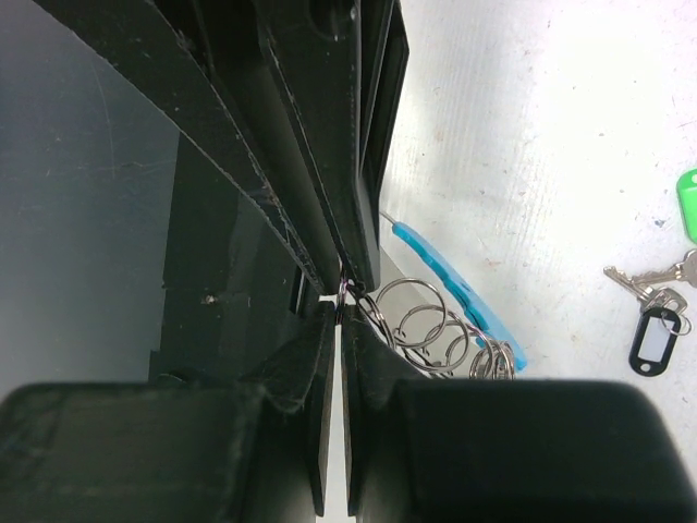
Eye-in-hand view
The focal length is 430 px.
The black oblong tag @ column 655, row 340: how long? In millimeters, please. 48mm
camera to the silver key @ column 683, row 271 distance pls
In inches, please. 10.8in
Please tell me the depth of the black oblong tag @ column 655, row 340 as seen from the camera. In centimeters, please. 28.3cm
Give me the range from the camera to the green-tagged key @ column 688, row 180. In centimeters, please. 26.9cm
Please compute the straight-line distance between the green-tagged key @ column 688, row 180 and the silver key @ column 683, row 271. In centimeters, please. 5.9cm
